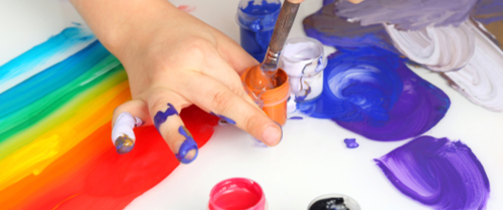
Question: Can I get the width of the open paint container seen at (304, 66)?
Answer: It's about 3.0 cm across.

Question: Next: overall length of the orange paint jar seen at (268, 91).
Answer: It comes to about 3.9 cm.

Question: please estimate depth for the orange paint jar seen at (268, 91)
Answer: Approximately 36.5 cm.

